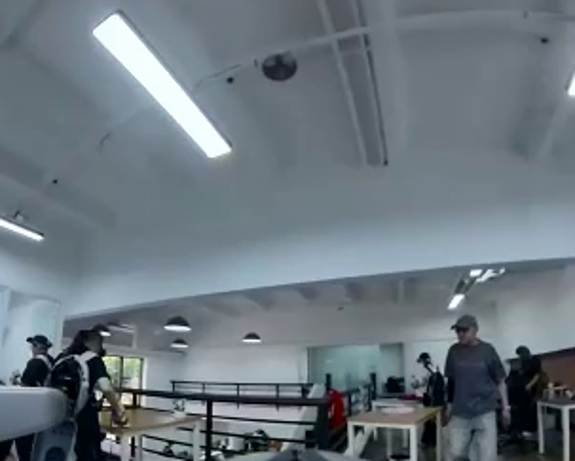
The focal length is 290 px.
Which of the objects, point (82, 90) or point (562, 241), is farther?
point (82, 90)

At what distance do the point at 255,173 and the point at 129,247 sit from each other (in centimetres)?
237.0

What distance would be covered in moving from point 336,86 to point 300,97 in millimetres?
359

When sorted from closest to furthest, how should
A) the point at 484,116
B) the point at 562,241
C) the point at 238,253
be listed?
the point at 562,241, the point at 484,116, the point at 238,253

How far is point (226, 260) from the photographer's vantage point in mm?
3473

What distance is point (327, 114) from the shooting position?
2.96 m

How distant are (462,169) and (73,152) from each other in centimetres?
465.7

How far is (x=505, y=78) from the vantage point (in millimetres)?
2187

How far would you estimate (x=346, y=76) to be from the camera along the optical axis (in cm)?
236.7

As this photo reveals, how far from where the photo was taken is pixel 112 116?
116.60 inches

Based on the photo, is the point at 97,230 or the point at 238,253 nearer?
the point at 238,253

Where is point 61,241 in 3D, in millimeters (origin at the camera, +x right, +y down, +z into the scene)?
(-4284, -12, 4779)

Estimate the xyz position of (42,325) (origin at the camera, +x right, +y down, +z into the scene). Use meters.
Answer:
(-4.551, 1.444, 4.189)

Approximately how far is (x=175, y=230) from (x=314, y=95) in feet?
8.48

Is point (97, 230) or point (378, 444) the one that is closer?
point (378, 444)

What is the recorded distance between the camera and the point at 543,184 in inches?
99.32

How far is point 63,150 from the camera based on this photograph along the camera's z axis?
328.2cm

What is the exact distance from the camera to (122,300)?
12.889 feet

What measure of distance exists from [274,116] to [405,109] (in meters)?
1.29

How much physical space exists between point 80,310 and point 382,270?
16.176 ft

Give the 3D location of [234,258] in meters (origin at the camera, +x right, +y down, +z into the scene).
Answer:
(-0.644, 0.330, 3.448)

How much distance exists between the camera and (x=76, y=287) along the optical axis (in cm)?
462.3

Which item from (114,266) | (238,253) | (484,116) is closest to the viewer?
(484,116)
